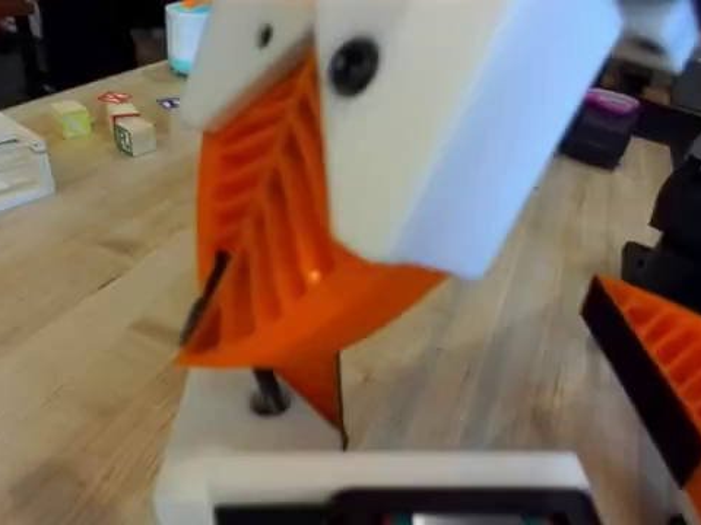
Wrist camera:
Quick check: how far is the surface at (x=517, y=85) from the surface at (x=281, y=200) (centimetres)? Reply in plain English.

The straight-line distance between the surface at (x=517, y=85) and the surface at (x=281, y=200) is 6 cm.

What's the z-distance of the surface at (x=526, y=446) from the camera (centimetres)? Reply in plain English.

The distance between the lens and the surface at (x=526, y=446) is 34 cm.

Is the surface at (x=517, y=85) in front of the surface at (x=281, y=79), as seen from the camera?

Yes

Depth reading at the surface at (x=279, y=235) (centimetres)? Reply in plain English.

Along the camera's viewing axis, the surface at (x=279, y=235) is 12 cm out.

Depth of the surface at (x=351, y=244) from the viewer (centimetres)? Reply in plain English.

The distance between the lens and the surface at (x=351, y=244) is 10 cm.

Which object has the greater depth, the surface at (x=132, y=334) or the surface at (x=281, y=200)? Reply in plain English.

Of the surface at (x=132, y=334) and the surface at (x=281, y=200), the camera is farther from the surface at (x=132, y=334).

